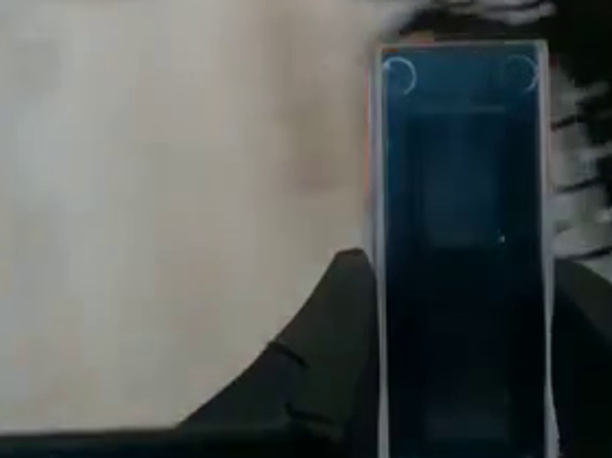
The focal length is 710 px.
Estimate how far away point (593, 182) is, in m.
0.281
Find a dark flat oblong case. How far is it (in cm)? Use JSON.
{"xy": [461, 213], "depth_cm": 9.5}
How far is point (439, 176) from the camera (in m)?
0.096
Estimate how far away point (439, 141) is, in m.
0.096
